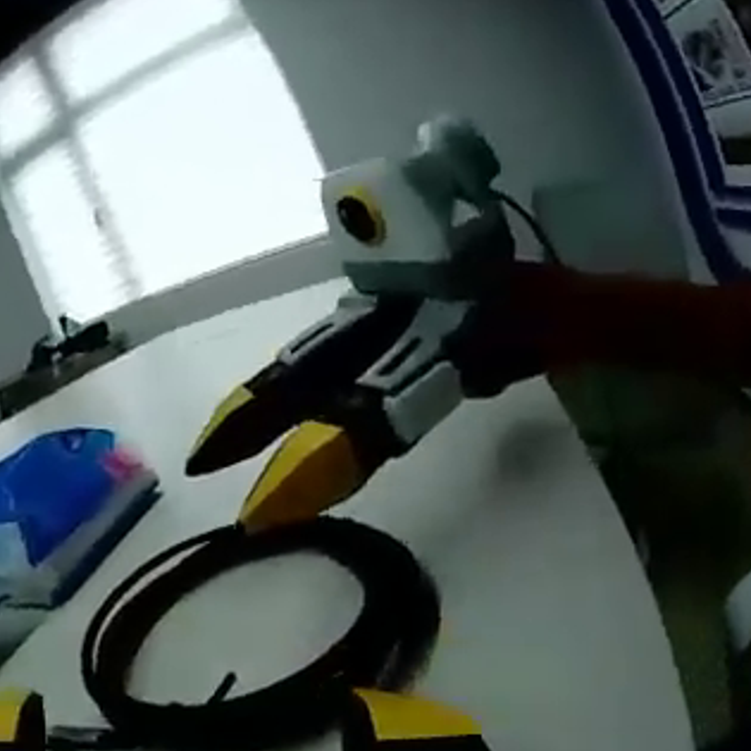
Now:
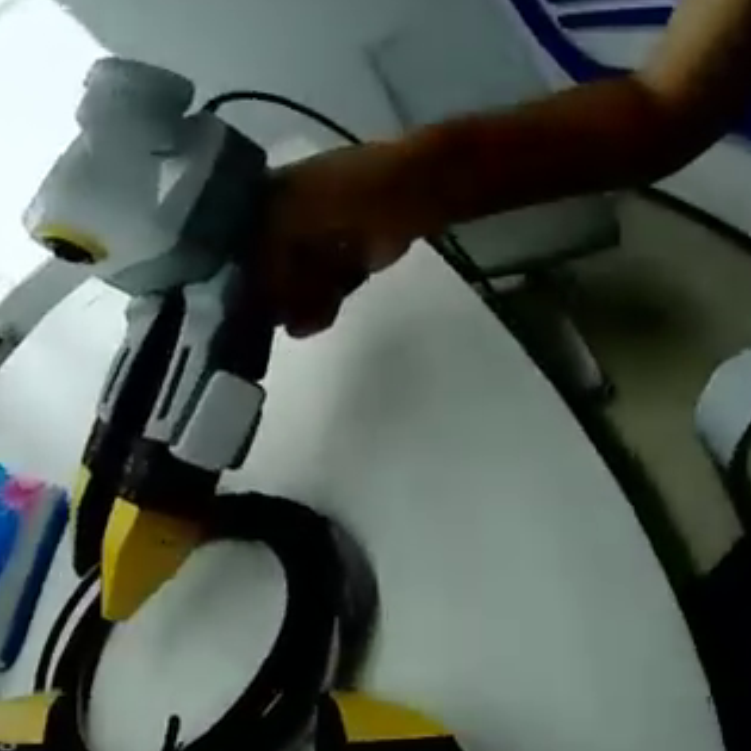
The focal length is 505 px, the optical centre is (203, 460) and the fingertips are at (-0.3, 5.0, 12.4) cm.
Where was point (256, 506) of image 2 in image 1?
[349, 531]
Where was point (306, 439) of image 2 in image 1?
[412, 493]
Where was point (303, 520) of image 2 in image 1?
[393, 552]
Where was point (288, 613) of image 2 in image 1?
[362, 615]
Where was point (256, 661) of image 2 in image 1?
[326, 643]
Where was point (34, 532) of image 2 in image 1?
[121, 501]
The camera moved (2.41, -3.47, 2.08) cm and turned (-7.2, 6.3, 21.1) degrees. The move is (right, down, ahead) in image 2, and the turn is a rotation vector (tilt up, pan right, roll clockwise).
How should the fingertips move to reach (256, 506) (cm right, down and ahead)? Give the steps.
In image 1: (349, 531)
Lens distortion: small
Corrected for the turn = (349, 531) rotated by (7.2, -6.3, -21.1) degrees = (295, 422)
Disparity in y = 422 - 506 = -84 px
Pixels from centre = 422 - 460 = -38 px
Depth = (focal length * move down - pixels from centre * move ahead) / disparity = (505 * (-3.47) - (-38) * 2.08) / (-84) = (-1752.35 - (-79.04)) / (-84) = -1673.31 / (-84) = 19.9 cm
Right of the camera = (x - centre x) * depth / focal length = (256 - 203) * 19.9 / 505 = 2.1 cm
Down from the camera = (y - centre y) * depth / focal length = (506 - 460) * 19.9 / 505 = 1.8 cm
From the fingertips = (right, down, depth) - fingertips = (2.1, 1.8, 19.9) - (-0.3, 5.0, 12.4) = (2.4, -3.2, 7.5) cm
Between the fingers? no
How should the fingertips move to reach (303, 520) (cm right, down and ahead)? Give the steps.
In image 1: (393, 552)
Lens distortion: small
Corrected for the turn = (393, 552) rotated by (7.2, -6.3, -21.1) degrees = (340, 426)
Disparity in y = 426 - 520 = -94 px
Pixels from centre = 426 - 460 = -34 px
Depth = (focal length * move down - pixels from centre * move ahead) / disparity = (505 * (-3.47) - (-34) * 2.08) / (-94) = (-1752.35 - (-70.72)) / (-94) = -1681.63 / (-94) = 17.9 cm
Right of the camera = (x - centre x) * depth / focal length = (303 - 203) * 17.9 / 505 = 3.5 cm
Down from the camera = (y - centre y) * depth / focal length = (520 - 460) * 17.9 / 505 = 2.1 cm
From the fingertips = (right, down, depth) - fingertips = (3.5, 2.1, 17.9) - (-0.3, 5.0, 12.4) = (3.8, -2.9, 5.5) cm
Between the fingers? no
